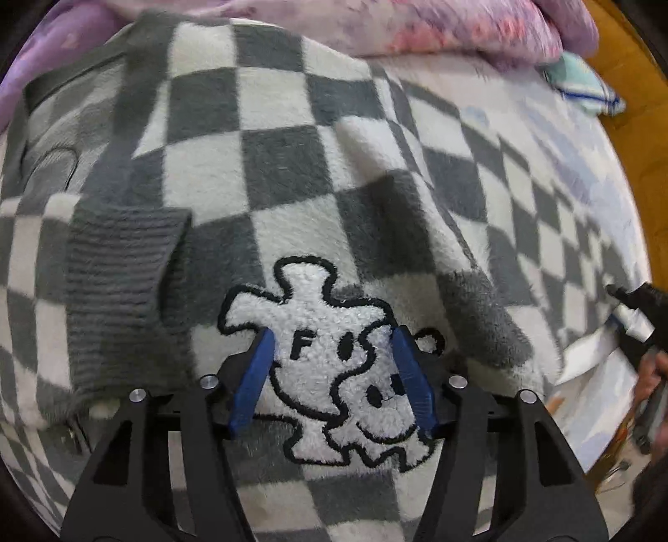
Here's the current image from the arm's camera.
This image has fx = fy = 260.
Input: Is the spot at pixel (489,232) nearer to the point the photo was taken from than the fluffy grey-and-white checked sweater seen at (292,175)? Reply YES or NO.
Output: NO
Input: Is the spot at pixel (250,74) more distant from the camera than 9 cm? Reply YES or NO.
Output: YES
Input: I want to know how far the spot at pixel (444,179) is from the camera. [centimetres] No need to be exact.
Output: 15
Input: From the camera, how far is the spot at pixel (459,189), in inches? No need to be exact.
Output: 6
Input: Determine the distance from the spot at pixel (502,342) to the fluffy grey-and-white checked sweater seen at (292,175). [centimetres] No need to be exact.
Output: 13
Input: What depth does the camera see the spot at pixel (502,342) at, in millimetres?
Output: 102
